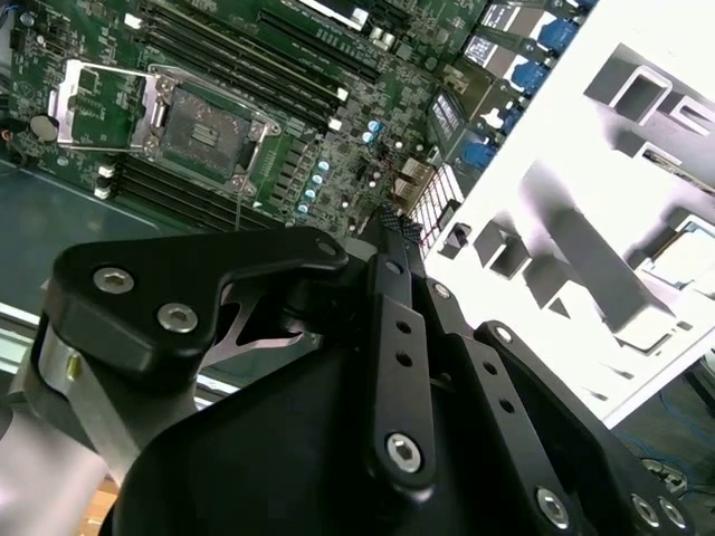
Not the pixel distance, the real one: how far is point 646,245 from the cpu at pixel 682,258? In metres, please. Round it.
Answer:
0.03 m
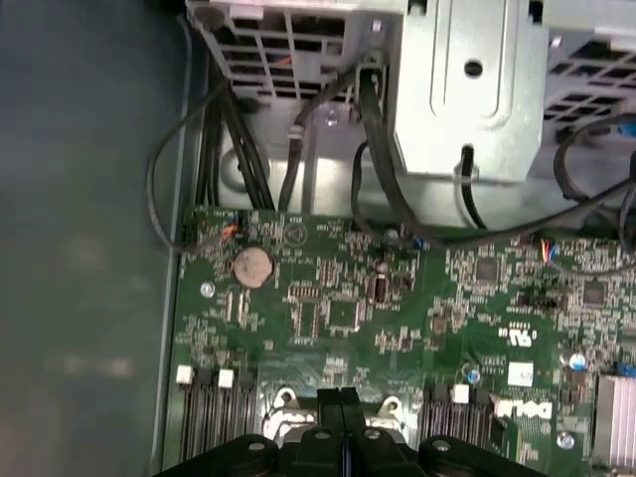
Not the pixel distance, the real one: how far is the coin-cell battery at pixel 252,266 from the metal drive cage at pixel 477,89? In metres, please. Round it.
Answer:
0.13 m
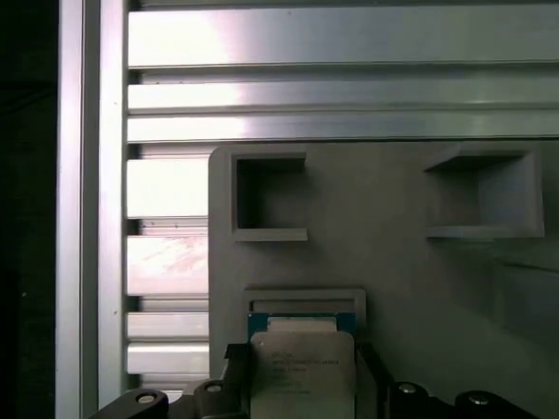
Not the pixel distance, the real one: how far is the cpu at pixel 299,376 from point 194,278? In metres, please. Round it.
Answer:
0.08 m
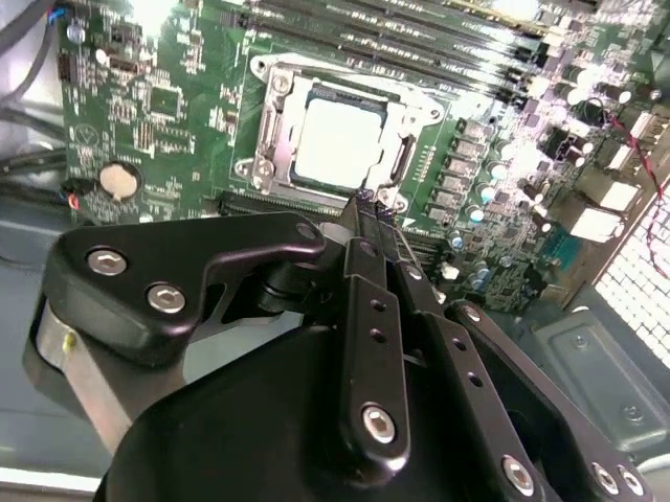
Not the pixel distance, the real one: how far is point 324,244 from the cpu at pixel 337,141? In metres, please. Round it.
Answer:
0.12 m
